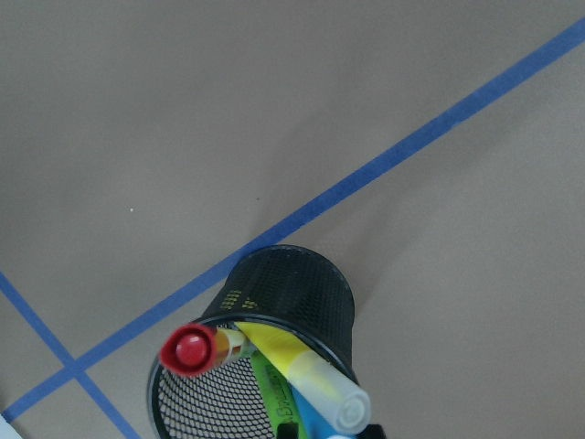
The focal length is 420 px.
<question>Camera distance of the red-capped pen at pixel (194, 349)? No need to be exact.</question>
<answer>13 cm from the camera.</answer>
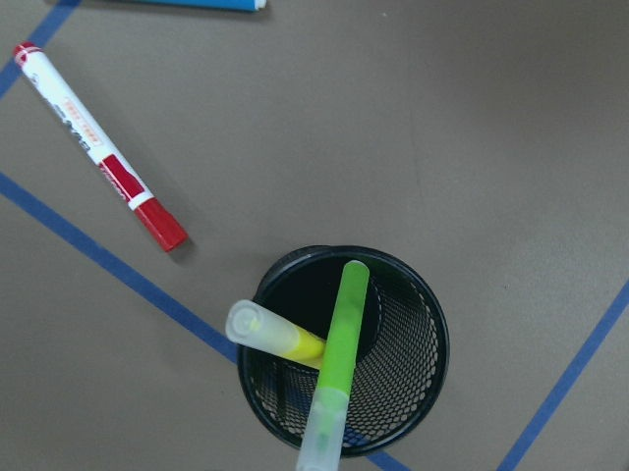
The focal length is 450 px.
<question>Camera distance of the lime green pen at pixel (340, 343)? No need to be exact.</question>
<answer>18 cm from the camera.</answer>
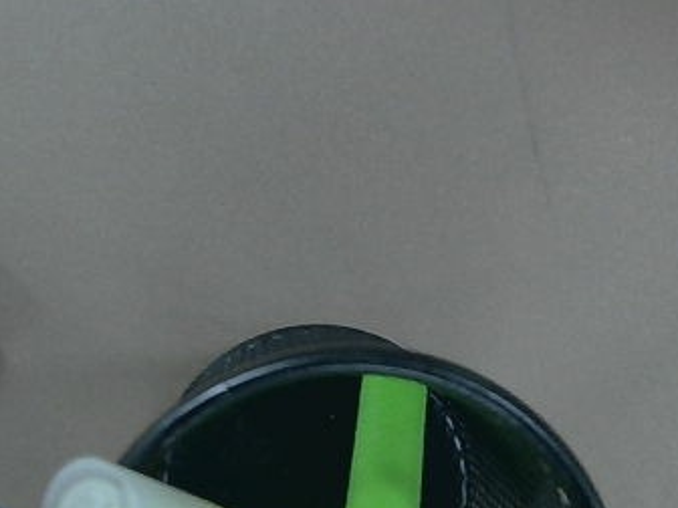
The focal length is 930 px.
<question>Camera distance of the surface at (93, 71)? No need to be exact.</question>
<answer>23 cm from the camera.</answer>
